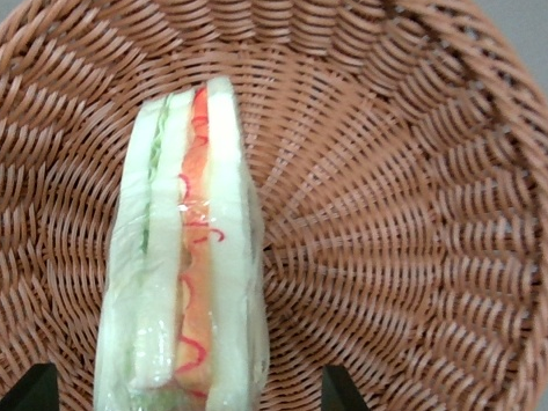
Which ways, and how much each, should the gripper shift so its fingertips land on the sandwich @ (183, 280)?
0.002 m left, 0.037 m up, 0.007 m back.
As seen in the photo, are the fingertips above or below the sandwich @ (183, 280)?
Below.
